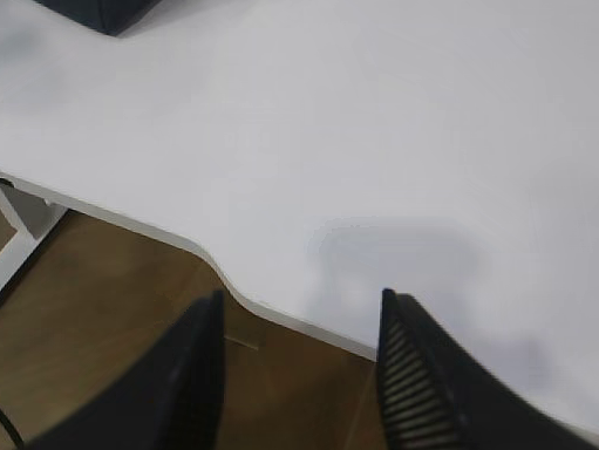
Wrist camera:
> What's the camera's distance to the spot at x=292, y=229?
It's 37.6 cm away.
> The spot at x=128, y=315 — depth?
The camera is 127.1 cm from the spot at x=128, y=315.
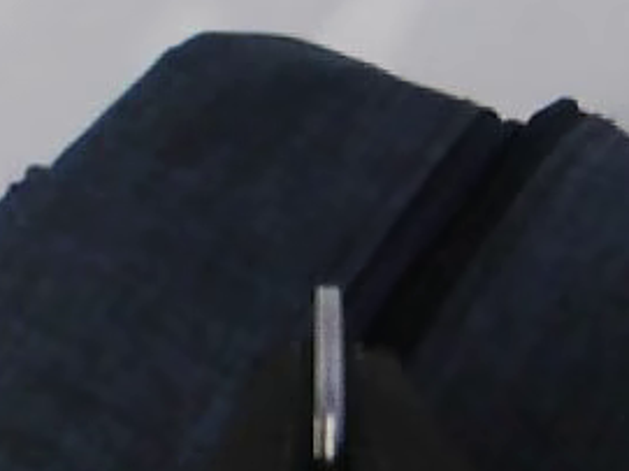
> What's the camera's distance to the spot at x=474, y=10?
It's 36.1 cm away.
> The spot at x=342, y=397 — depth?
The camera is 10.5 cm from the spot at x=342, y=397.
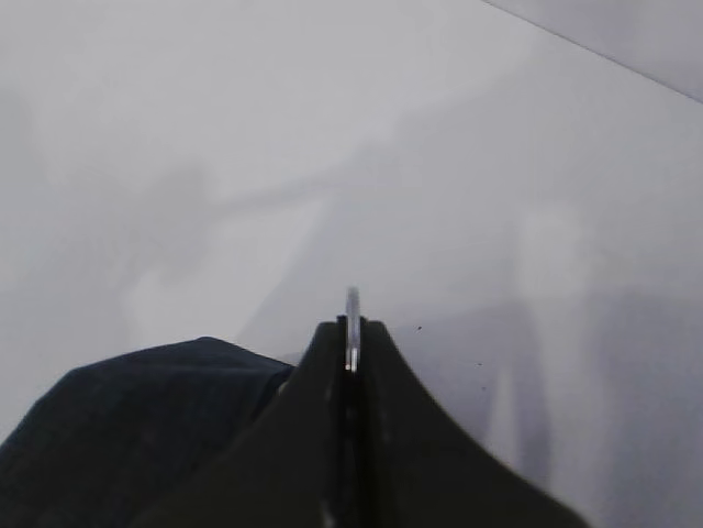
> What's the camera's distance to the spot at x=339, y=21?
It's 39.5 cm away.
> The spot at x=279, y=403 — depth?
The camera is 8.4 cm from the spot at x=279, y=403.
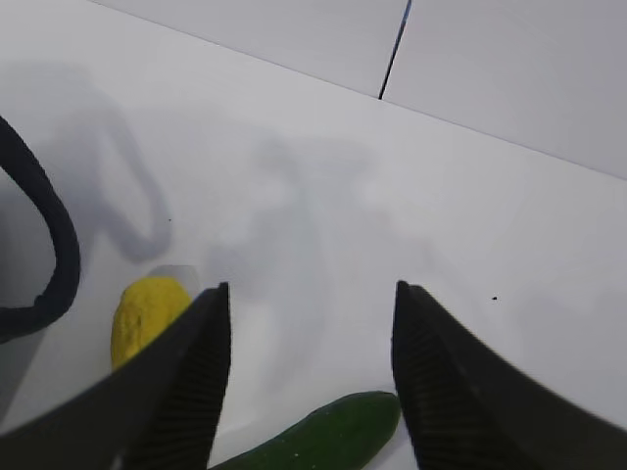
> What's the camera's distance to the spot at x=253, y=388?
It's 29.1 cm away.
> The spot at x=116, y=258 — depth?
The camera is 33.4 cm from the spot at x=116, y=258.
